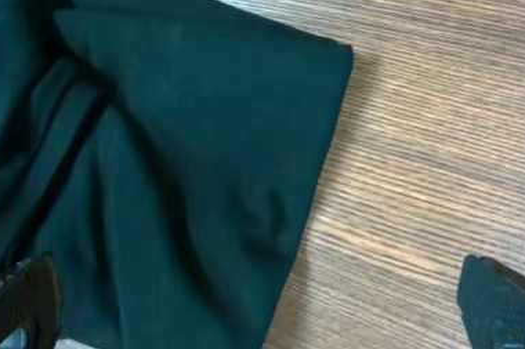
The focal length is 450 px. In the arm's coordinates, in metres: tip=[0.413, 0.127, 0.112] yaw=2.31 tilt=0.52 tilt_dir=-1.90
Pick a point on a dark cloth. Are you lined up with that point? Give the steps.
Dark cloth: at (84, 117)
Where the gripper would land: (338, 191)
Gap right in the picture ~ -0.130 m
Gap up in the picture ~ 0.035 m
Picture right, in the arm's axes = (cos(yaw), sin(yaw)) = (cos(2.31), sin(2.31)) = (-0.674, 0.739)
Picture up, in the arm's axes = (-sin(yaw), cos(yaw)) = (-0.739, -0.674)
Move = gap right * picture right + gap up * picture up = -0.130 * (-0.674, 0.739) + 0.035 * (-0.739, -0.674) = (0.062, -0.120) m
New position = tip + move = (0.413, 0.127) + (0.062, -0.120) = (0.475, 0.007) m
Length of the move = sqrt(0.062**2 + (-0.120)**2) = 0.135 m
Lined up (within 0.02 m)? 0.135 >= 0.02, so no
